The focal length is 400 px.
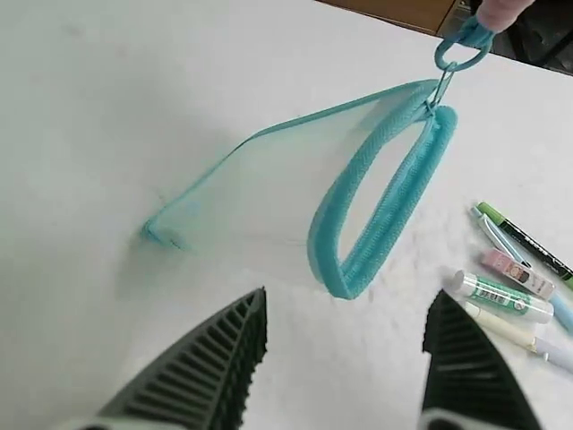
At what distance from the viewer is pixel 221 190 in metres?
0.366

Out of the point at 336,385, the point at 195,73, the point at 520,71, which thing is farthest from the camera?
the point at 520,71

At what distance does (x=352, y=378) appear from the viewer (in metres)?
0.308

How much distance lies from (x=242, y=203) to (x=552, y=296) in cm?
27.6

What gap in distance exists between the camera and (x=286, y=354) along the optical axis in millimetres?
309

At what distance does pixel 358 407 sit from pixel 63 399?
0.679 feet

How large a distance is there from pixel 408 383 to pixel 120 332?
0.221m

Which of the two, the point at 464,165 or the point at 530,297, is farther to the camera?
the point at 464,165

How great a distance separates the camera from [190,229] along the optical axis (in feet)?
1.129

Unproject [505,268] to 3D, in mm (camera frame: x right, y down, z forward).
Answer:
(186, 45, 347)

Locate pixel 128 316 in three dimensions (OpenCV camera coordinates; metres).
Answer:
(-0.119, 0.076, 0.305)

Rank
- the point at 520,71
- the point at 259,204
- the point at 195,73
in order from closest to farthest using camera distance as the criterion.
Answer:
the point at 259,204 < the point at 195,73 < the point at 520,71

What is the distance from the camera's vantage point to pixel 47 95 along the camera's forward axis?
1.262ft

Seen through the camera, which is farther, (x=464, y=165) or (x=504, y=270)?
(x=464, y=165)

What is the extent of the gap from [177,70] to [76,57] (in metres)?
0.100

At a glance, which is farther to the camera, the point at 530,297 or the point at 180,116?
the point at 180,116

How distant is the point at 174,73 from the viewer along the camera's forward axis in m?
0.422

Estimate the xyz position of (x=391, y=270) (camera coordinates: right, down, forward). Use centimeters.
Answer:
(9.1, 4.7, 35.3)

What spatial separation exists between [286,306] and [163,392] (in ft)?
0.801

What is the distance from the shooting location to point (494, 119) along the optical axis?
0.459 meters

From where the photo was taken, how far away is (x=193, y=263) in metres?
0.331

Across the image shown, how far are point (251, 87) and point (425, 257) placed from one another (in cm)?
24.6

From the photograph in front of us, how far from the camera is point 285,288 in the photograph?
1.093ft
